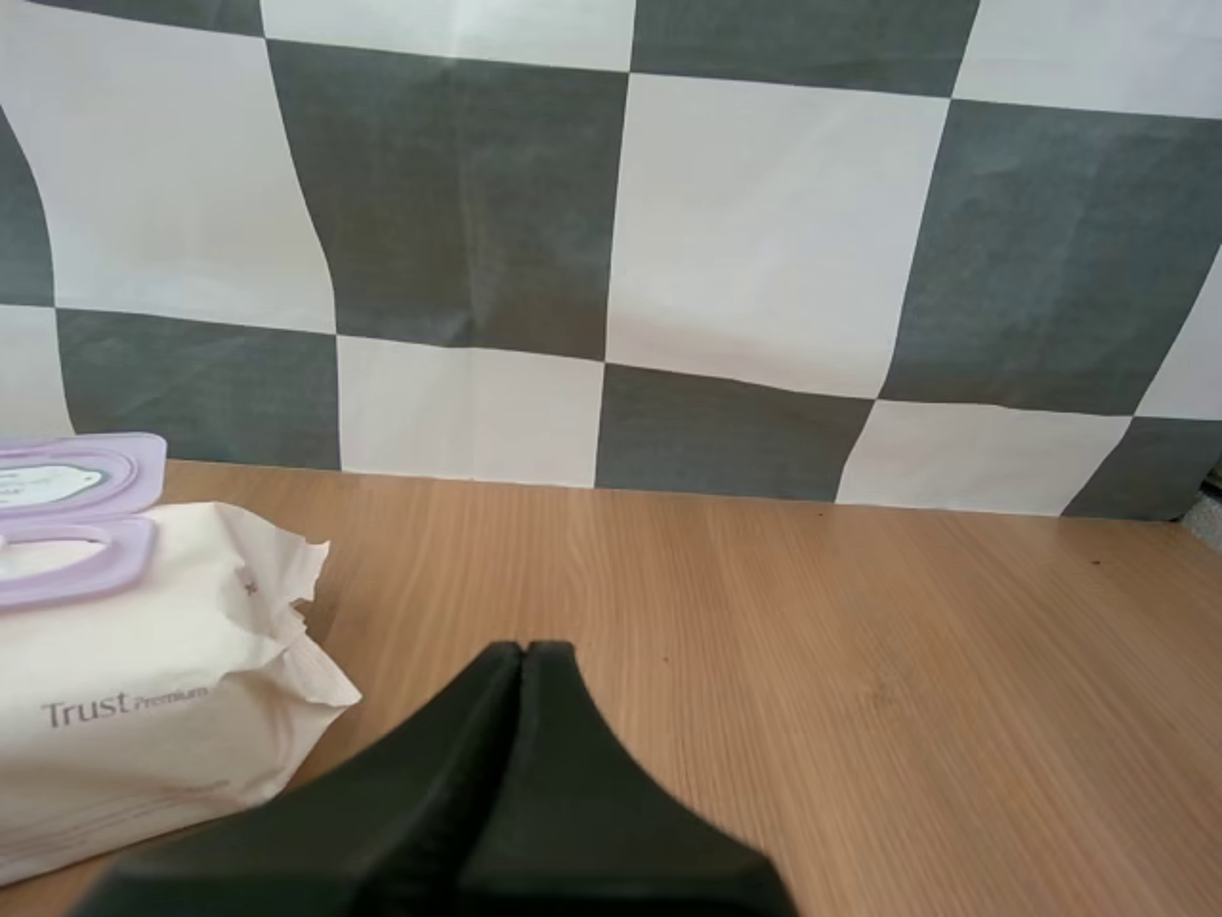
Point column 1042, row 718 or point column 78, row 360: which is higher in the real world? Point column 78, row 360
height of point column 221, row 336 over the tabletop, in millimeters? Roughly 78 mm
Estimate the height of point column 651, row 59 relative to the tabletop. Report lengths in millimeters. Roughly 241 mm
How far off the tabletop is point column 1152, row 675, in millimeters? Roughly 0 mm
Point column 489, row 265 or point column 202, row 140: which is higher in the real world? Point column 202, row 140
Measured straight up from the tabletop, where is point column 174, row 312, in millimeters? Roughly 90 mm
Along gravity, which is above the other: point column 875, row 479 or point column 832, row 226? Point column 832, row 226
